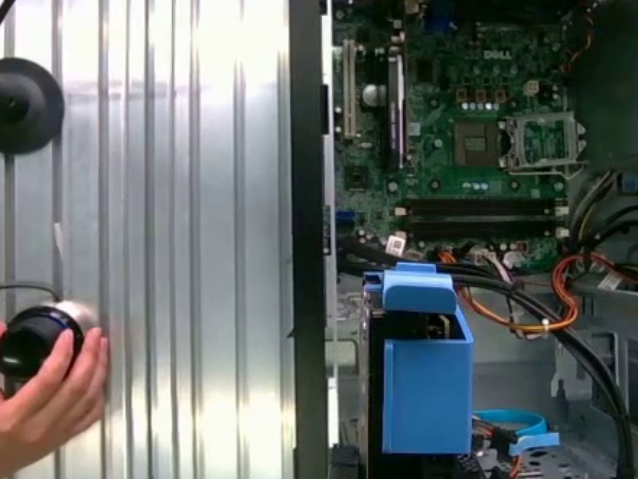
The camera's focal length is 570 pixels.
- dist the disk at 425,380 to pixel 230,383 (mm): 419
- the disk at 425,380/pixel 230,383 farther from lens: pixel 230,383
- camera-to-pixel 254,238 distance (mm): 524
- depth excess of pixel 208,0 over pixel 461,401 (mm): 404
